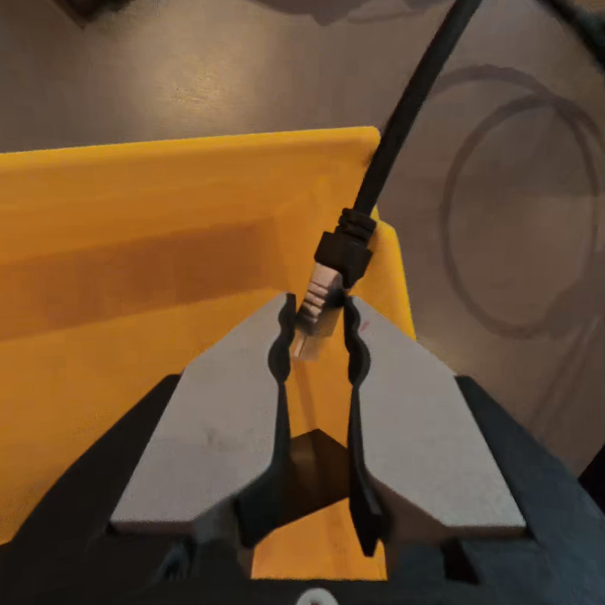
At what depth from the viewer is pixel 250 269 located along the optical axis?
22.8 centimetres

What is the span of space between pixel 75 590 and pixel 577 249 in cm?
36.2

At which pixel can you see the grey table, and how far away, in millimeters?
[205,65], 221 millimeters

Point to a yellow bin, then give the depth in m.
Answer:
(50, 219), 0.152 m

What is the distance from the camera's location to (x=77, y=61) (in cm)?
20.4

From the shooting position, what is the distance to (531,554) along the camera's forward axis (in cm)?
5.5

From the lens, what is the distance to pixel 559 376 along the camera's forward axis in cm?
30.7

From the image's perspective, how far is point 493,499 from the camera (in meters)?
0.063

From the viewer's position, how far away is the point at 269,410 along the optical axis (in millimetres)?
83

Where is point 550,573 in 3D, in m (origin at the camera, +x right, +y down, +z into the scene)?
(0.036, 0.039, 0.053)

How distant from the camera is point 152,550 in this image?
58 millimetres

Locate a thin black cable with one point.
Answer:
[412,91]

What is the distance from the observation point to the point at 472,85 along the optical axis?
27.0 centimetres

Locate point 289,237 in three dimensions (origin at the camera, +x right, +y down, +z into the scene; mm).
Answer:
(-6, -33, 219)
